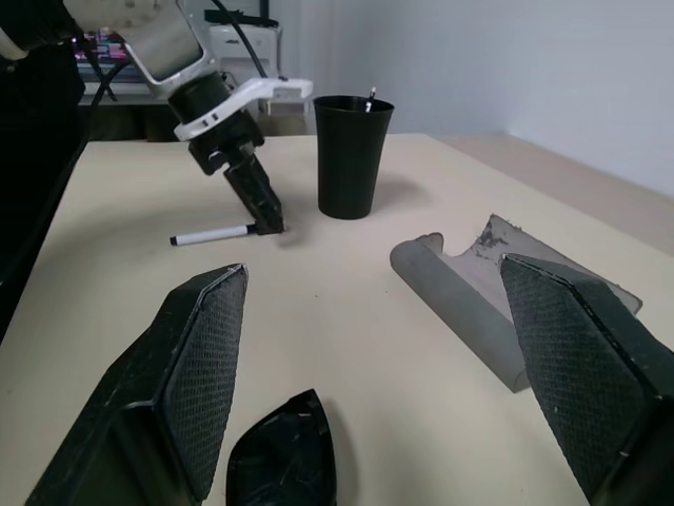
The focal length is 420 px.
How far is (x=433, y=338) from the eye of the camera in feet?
0.986

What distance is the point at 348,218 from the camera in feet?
1.484

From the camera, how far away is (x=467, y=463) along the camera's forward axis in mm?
213

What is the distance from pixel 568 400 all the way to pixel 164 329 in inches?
2.83

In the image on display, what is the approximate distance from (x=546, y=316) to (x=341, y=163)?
348mm

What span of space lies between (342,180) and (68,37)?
9.90 inches

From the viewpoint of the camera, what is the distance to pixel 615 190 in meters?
0.606

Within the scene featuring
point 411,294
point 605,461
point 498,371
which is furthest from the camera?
point 411,294

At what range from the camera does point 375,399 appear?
247 mm

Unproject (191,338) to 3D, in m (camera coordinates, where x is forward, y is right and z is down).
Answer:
(0.068, -0.023, 0.014)

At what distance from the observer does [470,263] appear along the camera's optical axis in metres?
0.389

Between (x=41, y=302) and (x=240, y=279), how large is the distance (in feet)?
0.940

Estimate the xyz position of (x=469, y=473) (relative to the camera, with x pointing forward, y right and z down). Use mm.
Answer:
(208, 70, 111)

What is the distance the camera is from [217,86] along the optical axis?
325mm

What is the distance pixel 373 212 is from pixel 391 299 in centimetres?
16.4

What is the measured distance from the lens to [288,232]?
41.9 centimetres

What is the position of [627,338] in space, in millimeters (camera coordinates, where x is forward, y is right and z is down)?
(64, 46, 13)

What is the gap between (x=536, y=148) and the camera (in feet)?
2.524

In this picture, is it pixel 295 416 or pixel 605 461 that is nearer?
pixel 605 461

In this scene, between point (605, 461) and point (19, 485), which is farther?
point (19, 485)

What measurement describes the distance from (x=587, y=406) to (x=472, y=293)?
0.236 meters

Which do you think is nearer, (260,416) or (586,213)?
(260,416)

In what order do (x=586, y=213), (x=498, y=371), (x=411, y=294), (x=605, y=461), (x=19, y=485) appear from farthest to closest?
(x=586, y=213) > (x=411, y=294) > (x=498, y=371) > (x=19, y=485) > (x=605, y=461)
